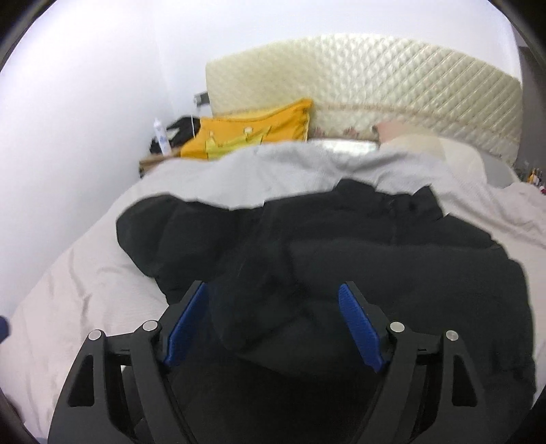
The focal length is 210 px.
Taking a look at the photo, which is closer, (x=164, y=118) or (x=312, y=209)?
(x=312, y=209)

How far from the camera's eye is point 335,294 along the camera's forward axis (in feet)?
0.558

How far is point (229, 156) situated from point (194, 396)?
1.830 feet

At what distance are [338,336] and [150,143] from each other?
1468mm

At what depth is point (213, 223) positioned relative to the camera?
1.001 ft

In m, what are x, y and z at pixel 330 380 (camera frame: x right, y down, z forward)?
(0.046, 0.119, 0.128)

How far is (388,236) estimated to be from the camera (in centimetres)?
27.8

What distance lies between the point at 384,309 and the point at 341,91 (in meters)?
0.875

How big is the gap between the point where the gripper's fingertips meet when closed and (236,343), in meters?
0.078

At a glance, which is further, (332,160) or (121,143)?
(121,143)

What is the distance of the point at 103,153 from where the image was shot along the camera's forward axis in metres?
0.866

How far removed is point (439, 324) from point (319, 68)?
94.2 cm

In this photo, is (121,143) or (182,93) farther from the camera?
(182,93)

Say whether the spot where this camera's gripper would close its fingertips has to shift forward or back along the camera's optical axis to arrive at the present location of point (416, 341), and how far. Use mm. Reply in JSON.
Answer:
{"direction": "back", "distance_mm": 73}

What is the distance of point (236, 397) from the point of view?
0.140 metres

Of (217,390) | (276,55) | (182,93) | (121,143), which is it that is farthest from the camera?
(182,93)

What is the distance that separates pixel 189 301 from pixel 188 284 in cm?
19.2

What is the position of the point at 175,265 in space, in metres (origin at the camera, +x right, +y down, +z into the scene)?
(-0.136, 0.053, 0.272)

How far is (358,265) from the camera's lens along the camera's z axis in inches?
7.14

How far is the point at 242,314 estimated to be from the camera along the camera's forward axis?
0.568ft

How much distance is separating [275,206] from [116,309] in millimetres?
349

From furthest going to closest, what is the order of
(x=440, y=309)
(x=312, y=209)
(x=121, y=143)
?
1. (x=121, y=143)
2. (x=312, y=209)
3. (x=440, y=309)

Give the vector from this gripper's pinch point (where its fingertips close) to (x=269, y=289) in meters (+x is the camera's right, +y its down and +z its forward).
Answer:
(-0.003, 0.022, 0.063)

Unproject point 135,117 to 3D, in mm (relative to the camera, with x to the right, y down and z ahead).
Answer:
(-856, -697, 985)

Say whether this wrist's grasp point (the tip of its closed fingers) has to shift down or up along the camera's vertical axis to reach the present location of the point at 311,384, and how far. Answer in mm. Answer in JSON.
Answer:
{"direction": "down", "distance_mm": 93}

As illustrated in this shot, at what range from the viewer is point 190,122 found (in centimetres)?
113.3

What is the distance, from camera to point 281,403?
131 mm
